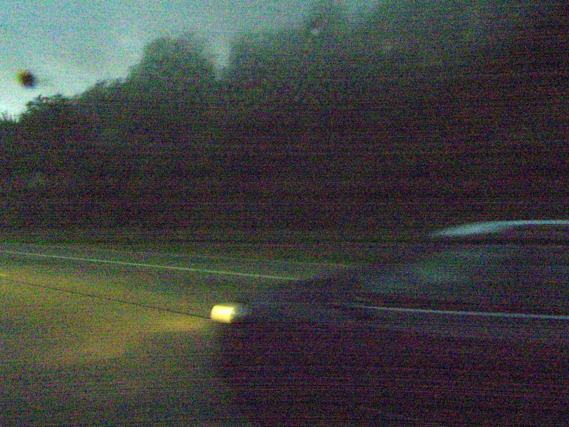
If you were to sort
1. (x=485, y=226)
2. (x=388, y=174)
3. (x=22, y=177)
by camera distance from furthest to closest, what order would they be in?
1. (x=22, y=177)
2. (x=388, y=174)
3. (x=485, y=226)

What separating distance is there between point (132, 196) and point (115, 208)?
15.0ft

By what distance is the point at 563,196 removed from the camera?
691 inches

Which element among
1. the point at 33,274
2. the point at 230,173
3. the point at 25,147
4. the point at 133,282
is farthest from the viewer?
the point at 25,147

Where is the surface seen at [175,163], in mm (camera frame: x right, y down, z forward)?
(-10463, -4583, 33770)

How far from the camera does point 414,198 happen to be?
23324mm

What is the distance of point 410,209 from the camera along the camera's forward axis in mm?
22426

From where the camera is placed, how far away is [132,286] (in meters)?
8.68

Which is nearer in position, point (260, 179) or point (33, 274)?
point (33, 274)

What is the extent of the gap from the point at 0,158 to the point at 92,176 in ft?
159

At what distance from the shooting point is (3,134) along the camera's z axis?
78101 mm

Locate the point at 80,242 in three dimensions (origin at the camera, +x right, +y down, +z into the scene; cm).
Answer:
(-1444, 195, 2495)

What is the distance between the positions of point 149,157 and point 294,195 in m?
23.6

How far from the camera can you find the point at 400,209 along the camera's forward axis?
22.3 meters

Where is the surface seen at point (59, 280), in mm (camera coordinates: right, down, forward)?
(-6022, 1734, 9449)

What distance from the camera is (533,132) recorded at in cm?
1942

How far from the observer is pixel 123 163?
126 ft

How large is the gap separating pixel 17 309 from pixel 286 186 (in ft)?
60.2

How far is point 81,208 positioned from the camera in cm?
4029

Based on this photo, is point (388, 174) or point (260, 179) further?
point (260, 179)

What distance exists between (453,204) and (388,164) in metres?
4.88

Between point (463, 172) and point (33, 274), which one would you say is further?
point (463, 172)

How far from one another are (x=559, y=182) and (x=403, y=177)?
8.55 m
